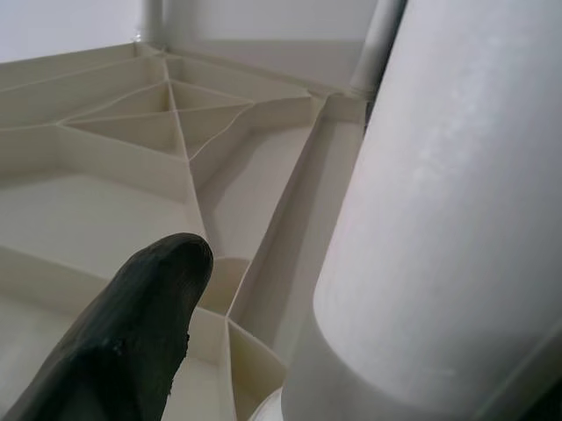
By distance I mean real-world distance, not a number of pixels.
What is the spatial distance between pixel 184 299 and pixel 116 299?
0.019 meters

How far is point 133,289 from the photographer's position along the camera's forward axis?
0.217ft

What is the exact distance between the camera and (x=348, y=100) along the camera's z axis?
1.486 feet

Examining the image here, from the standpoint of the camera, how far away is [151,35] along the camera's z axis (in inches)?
19.23

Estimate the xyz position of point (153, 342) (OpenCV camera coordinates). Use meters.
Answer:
(-0.023, 0.025, 0.065)

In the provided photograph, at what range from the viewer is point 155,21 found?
48.2 centimetres

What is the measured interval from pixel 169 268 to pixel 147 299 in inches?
0.45

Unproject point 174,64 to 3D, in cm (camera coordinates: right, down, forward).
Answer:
(-14.8, -19.5, 49.3)

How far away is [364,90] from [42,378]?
0.462 m

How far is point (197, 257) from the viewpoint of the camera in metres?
0.090

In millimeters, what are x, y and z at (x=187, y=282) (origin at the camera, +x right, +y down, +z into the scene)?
(-22, 18, 83)

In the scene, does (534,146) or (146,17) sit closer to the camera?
(534,146)

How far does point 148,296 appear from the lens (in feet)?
0.218

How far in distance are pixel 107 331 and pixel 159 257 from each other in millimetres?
21

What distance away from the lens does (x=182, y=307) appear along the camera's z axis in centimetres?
7.9

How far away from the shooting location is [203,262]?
93 mm

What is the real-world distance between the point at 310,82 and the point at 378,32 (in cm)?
10.3

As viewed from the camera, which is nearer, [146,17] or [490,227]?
[490,227]

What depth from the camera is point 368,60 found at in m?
0.454

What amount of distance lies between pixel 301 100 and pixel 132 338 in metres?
0.386
